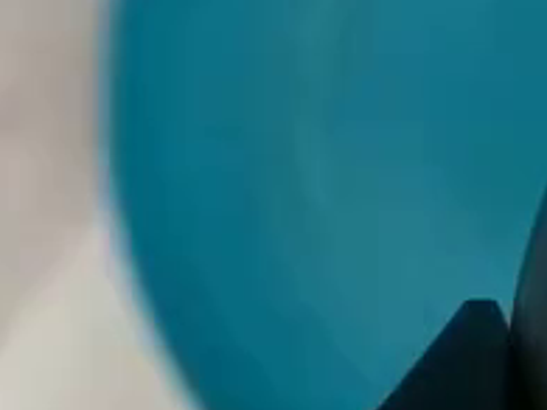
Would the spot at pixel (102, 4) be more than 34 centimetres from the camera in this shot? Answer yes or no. No.
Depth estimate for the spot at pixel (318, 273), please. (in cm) 21.2 centimetres.
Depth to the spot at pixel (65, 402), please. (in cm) 23.1 centimetres.
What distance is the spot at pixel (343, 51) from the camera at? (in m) 0.200 metres.
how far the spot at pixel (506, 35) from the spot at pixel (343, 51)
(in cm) 3.8 centimetres.
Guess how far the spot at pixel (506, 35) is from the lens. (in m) 0.201 metres.
